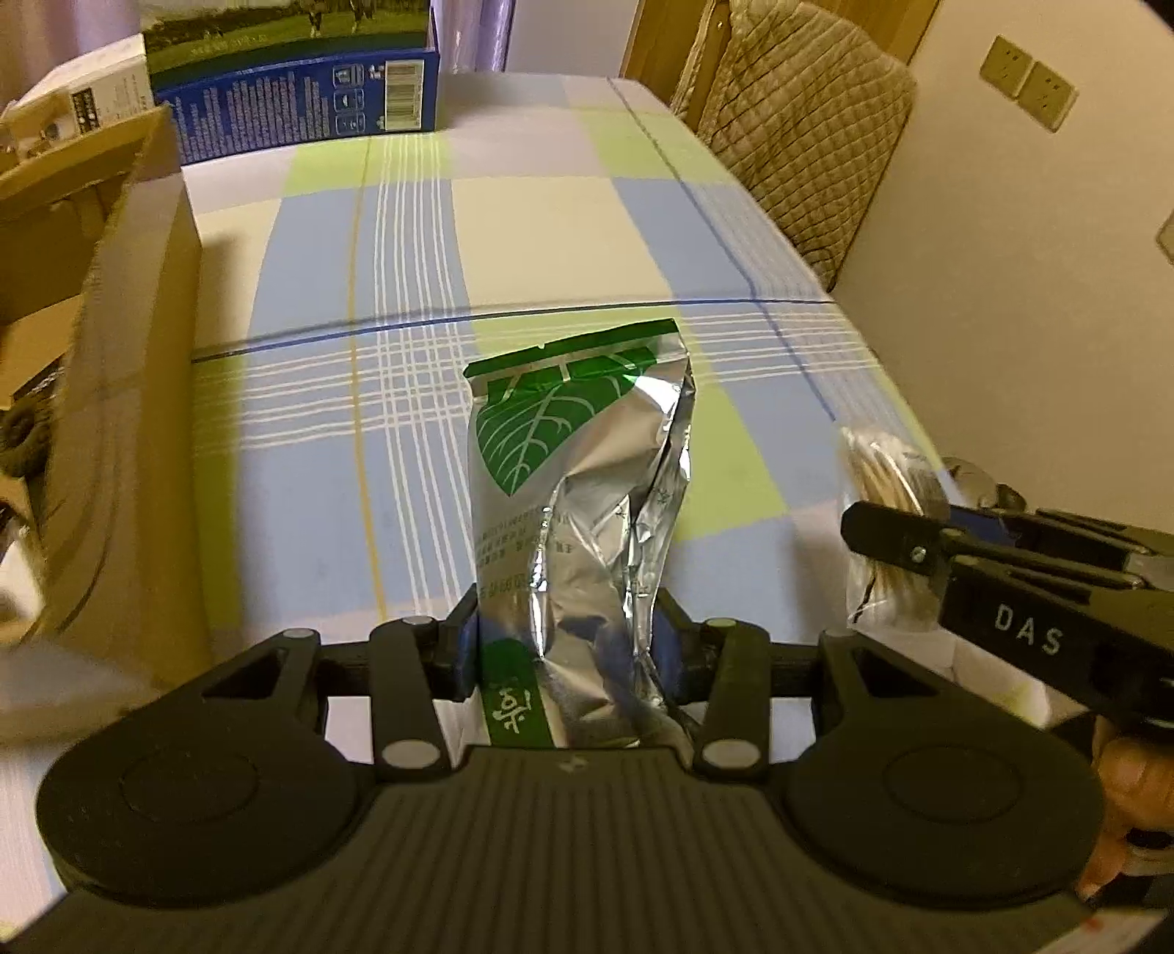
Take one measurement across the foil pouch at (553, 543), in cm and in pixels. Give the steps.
True span ≈ 5.2 cm
Edge pixels: (475, 546), (670, 539)
Span in pixels = √((670 - 475)² + (546 - 539)²) = 195 px
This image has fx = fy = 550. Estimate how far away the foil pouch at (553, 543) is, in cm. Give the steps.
Depth = focal length × true span / span in pixels = 550 × 5.2 / 195 = 14.7 cm
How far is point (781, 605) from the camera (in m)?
0.268
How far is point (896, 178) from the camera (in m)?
0.750
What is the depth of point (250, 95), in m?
0.352
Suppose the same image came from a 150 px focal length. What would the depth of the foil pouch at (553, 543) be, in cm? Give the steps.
Depth = focal length × true span / span in pixels = 150 × 5.2 / 195 = 4.0 cm
